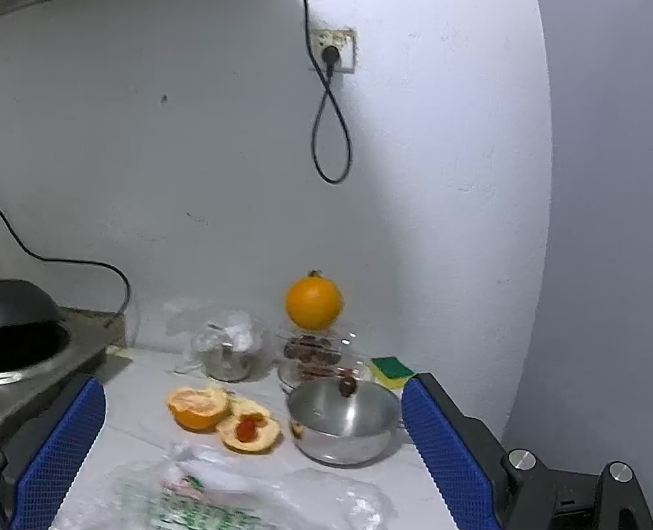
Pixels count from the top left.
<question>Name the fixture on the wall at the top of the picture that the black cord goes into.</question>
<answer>electrical outlet</answer>
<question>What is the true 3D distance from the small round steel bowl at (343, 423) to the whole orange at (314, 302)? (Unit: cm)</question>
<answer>19.9 centimeters</answer>
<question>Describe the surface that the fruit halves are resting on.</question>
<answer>white tiled countertop</answer>
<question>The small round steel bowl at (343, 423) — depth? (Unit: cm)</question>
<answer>52.9 centimeters</answer>
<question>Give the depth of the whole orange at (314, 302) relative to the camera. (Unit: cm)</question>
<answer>63.4 centimeters</answer>
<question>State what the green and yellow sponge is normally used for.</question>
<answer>scrubbing dishes</answer>
